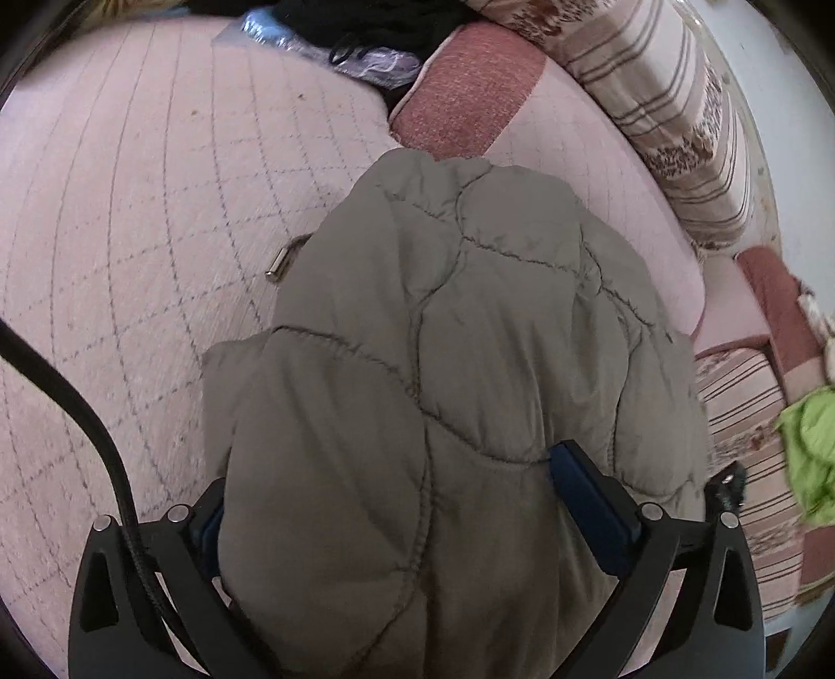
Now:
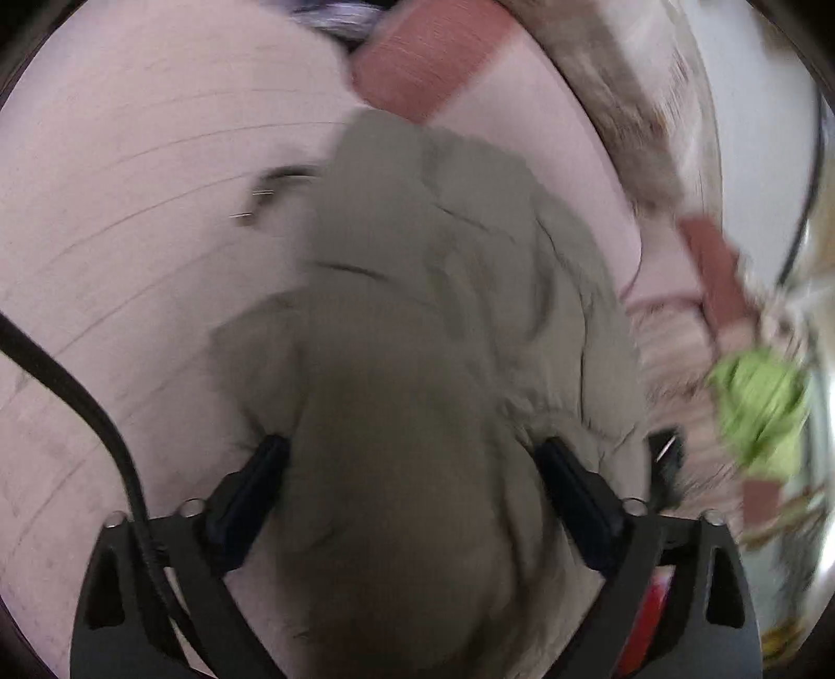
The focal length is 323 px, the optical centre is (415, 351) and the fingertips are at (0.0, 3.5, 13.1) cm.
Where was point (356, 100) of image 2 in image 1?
[394, 144]
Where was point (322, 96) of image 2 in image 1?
[360, 143]
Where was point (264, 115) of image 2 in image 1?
[300, 161]
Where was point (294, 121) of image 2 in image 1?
[329, 166]
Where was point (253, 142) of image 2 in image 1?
[288, 187]
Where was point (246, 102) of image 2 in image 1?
[283, 150]
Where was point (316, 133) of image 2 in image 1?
[352, 177]
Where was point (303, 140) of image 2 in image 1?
[338, 184]
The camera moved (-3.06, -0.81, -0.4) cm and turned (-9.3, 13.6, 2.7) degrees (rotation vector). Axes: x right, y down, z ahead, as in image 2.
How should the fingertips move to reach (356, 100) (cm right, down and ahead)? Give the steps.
Same point in image 1: (394, 144)
Lens distortion: too large to triangulate
Depth by eye: about 21.1 cm
Right of the camera: about -5.0 cm
Down from the camera: about -21.5 cm
Offset = (right, down, depth) - fingertips = (-5.0, -21.5, 21.1) - (0.0, 3.5, 13.1) = (-5.0, -25.0, 8.0) cm
If I closed now, would that point be between the fingertips? no
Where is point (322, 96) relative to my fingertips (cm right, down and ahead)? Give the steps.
Same point in image 1: (360, 143)
Lens distortion: too large to triangulate
Depth by eye: about 17.6 cm
Right of the camera: about -6.9 cm
Down from the camera: about -18.8 cm
Offset = (right, down, depth) - fingertips = (-6.9, -18.8, 17.6) - (0.0, 3.5, 13.1) = (-6.9, -22.3, 4.5) cm
If I closed now, would that point be between the fingertips? no
